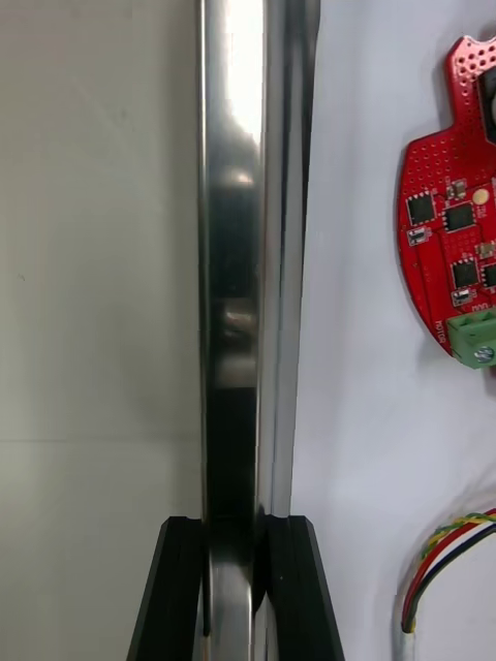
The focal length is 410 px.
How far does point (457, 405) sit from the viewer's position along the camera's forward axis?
0.378 feet

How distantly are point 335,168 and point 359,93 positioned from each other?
17 mm

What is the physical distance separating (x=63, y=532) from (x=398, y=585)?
111 mm

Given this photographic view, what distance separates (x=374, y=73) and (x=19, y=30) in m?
0.082

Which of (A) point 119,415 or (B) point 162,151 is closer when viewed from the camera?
(B) point 162,151

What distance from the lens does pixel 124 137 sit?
0.321 feet

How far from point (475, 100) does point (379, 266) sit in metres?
0.043

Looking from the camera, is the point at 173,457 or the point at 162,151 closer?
the point at 162,151

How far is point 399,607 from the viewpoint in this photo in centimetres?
13.6

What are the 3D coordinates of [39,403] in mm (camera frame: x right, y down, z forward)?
(-58, 21, 118)

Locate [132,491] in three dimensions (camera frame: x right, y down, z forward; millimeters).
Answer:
(-33, 50, 127)

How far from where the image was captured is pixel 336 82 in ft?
0.306

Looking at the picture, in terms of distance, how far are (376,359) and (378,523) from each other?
54mm

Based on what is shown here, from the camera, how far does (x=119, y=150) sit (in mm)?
99

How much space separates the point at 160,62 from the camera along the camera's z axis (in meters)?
0.093

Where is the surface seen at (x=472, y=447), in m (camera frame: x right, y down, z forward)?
(0.069, 0.035, 0.119)

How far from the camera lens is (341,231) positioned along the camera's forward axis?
10.2 centimetres

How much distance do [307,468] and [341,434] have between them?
0.048 ft

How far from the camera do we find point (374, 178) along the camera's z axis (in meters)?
0.099

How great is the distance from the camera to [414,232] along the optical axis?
0.332ft

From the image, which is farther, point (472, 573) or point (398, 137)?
point (472, 573)
